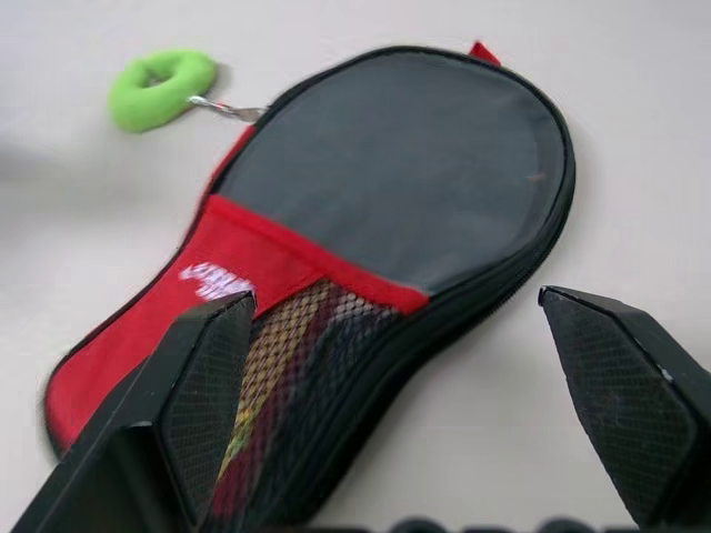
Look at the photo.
the depth at point (88, 360)? Use a full sentence.
Answer:
Point (88, 360) is at a depth of 18.8cm.
the depth at point (48, 378)? Use a full sentence.
Answer:
Point (48, 378) is at a depth of 20.7cm.
the depth at point (224, 103)? Use a full sentence.
Answer:
Point (224, 103) is at a depth of 31.2cm.
the depth at point (136, 392)? Use a full sentence.
Answer:
Point (136, 392) is at a depth of 6.3cm.
the depth at point (263, 146)? Use a full sentence.
Answer:
Point (263, 146) is at a depth of 25.3cm.
the depth at point (420, 405)? Use a full sentence.
Answer:
Point (420, 405) is at a depth of 17.7cm.
I'd like the distance from the camera to point (659, 495). Use a full sentence.
Answer:
Point (659, 495) sits 6.5cm from the camera.
What's the distance between point (48, 378) and point (224, 103)? Use a full sentence.
Answer:
Measured point to point, point (48, 378) and point (224, 103) are 20.7cm apart.
